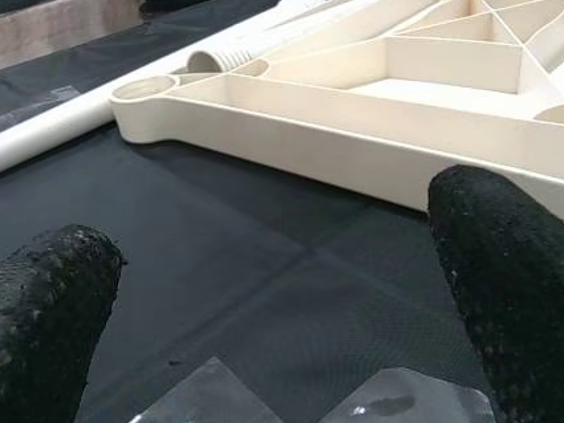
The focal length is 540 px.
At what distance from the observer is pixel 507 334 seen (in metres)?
0.078

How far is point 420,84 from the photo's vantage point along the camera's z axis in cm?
42.0

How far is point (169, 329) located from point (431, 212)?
15.8cm

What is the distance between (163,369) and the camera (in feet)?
0.702

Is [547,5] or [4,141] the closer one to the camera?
[4,141]

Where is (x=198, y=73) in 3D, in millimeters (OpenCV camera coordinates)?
(-69, -113, 434)

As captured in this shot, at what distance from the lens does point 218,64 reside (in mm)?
413

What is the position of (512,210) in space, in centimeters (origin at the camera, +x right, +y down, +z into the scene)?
(3.4, 0.0, 8.2)

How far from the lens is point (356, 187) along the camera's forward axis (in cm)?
30.5

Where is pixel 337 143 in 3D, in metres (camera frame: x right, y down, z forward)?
(0.030, -0.037, 0.297)

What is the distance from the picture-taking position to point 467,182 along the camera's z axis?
9.3 centimetres

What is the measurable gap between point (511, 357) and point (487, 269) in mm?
12

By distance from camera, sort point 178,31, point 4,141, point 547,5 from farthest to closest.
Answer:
point 178,31 → point 547,5 → point 4,141

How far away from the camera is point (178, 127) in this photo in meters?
0.387

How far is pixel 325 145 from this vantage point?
0.994 ft

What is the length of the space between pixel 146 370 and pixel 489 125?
21.1 centimetres

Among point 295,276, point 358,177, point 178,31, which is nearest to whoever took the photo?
point 295,276

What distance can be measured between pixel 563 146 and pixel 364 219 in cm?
10.1

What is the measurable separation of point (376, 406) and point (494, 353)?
11.7 centimetres

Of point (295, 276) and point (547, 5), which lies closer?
point (295, 276)

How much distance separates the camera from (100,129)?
435mm

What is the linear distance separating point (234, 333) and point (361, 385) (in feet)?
0.188

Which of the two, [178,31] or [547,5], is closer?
[547,5]
